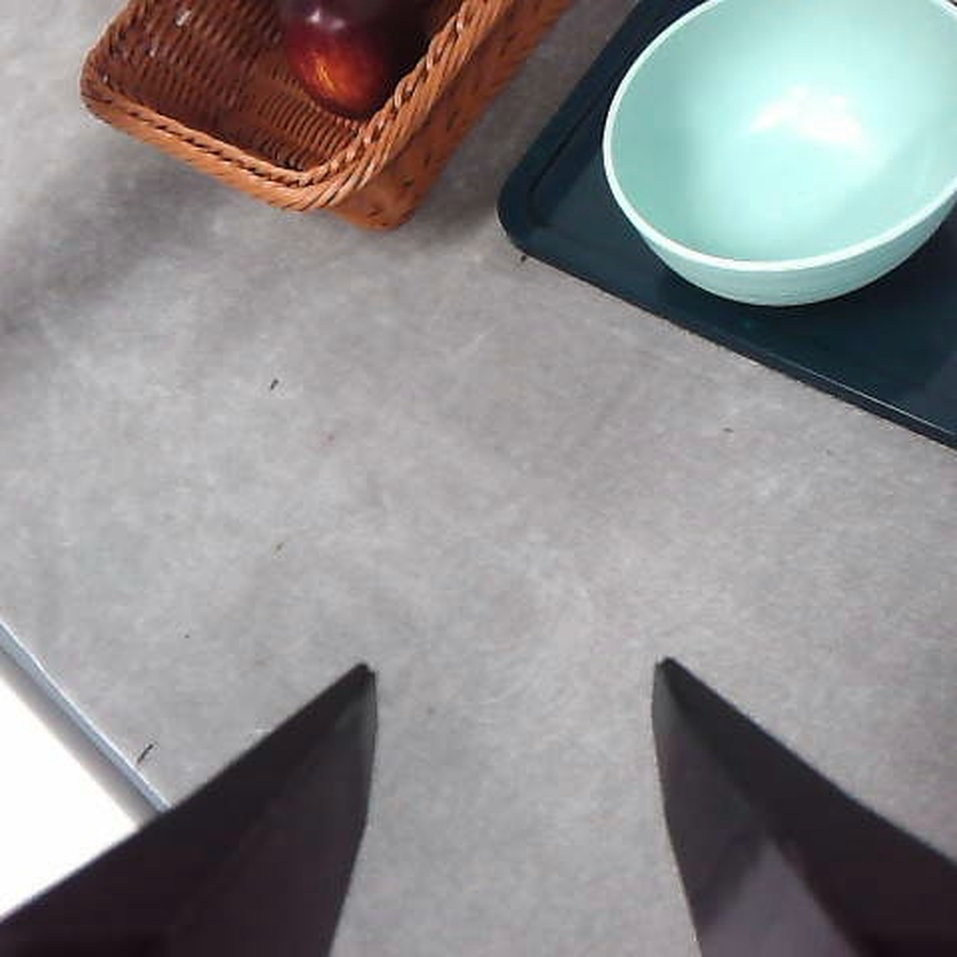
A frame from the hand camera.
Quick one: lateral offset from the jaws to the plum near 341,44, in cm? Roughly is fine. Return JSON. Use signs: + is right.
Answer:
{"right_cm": -7}
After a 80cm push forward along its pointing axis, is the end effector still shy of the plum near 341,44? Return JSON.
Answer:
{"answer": false}
